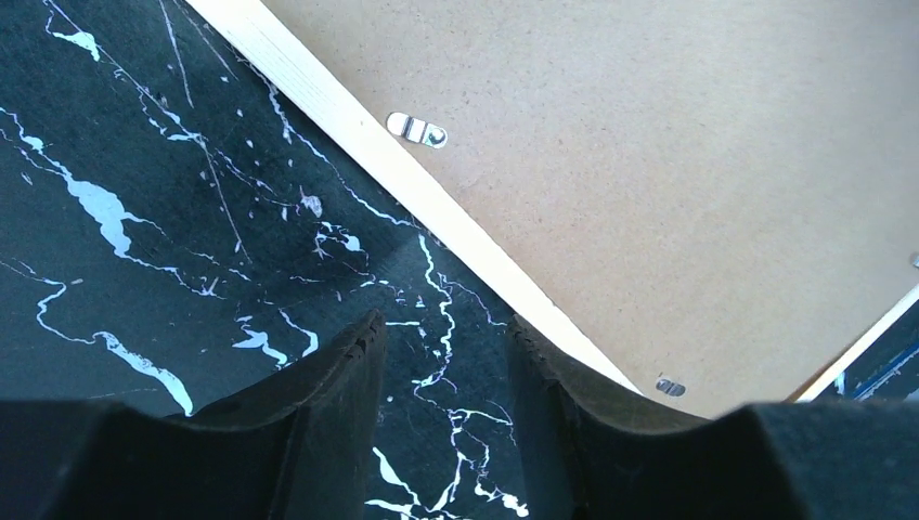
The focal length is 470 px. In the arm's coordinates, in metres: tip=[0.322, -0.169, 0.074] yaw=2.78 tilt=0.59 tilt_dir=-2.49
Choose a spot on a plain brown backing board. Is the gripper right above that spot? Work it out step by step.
Plain brown backing board: pixel (677, 159)
Where the gripper would land: (400, 258)
Error right in the image ≈ 0.129 m
Error up in the image ≈ 0.037 m
Image right, in the arm's axes = (cos(yaw), sin(yaw)) = (cos(2.78), sin(2.78)) = (-0.935, 0.354)
Image up, in the arm's axes = (-sin(yaw), cos(yaw)) = (-0.354, -0.935)
Move = error right × image right + error up × image up = 0.129 × (-0.935, 0.354) + 0.037 × (-0.354, -0.935) = (-0.134, 0.011) m
Target = tip + move = (0.322, -0.169) + (-0.134, 0.011) = (0.188, -0.158) m
Length of the move = √((-0.134)² + 0.011²) = 0.134 m
Lined up (within 0.02 m)? 0.134 ≥ 0.02, so no
